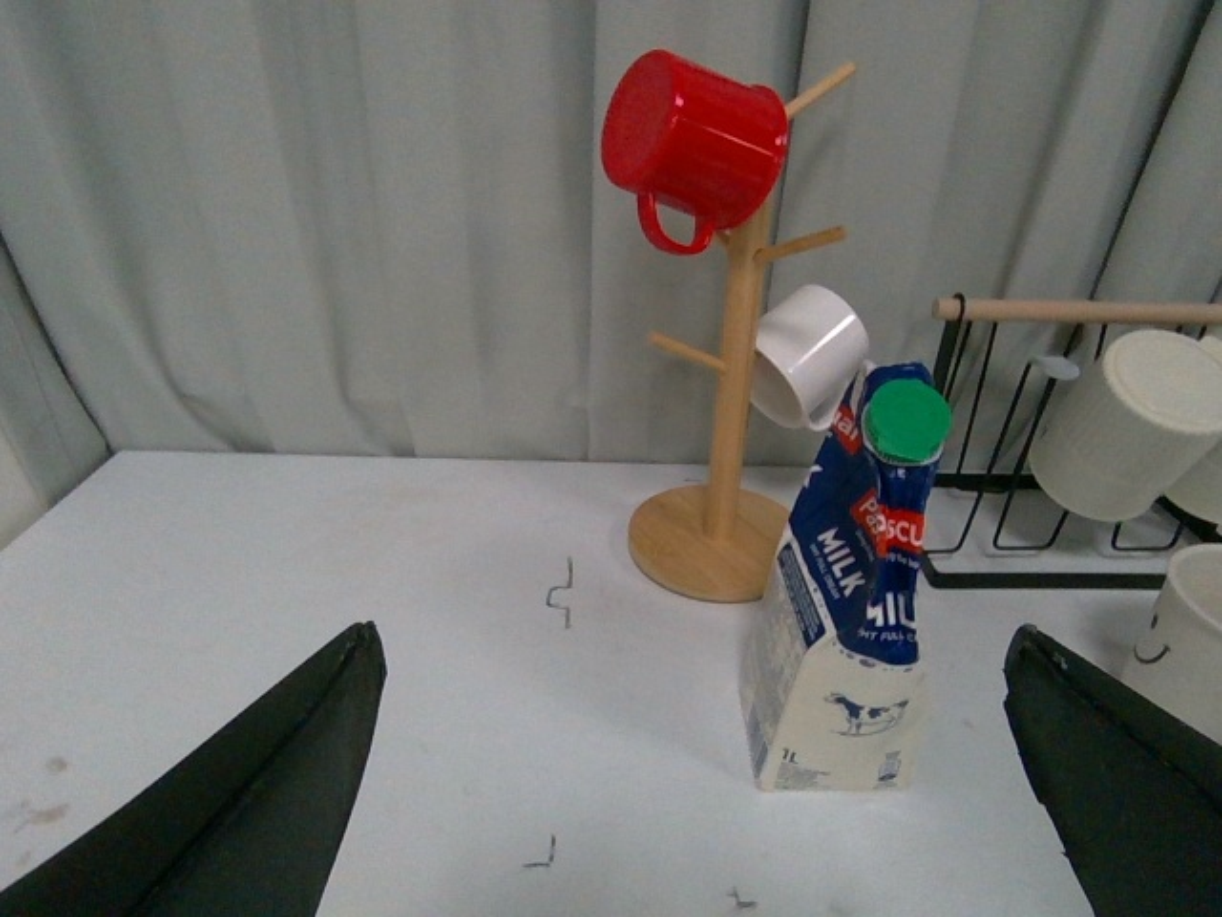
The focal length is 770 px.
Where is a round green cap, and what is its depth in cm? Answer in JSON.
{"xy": [905, 411], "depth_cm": 28.2}
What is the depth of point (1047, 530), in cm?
55.6
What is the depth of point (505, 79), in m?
0.46
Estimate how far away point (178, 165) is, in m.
0.49
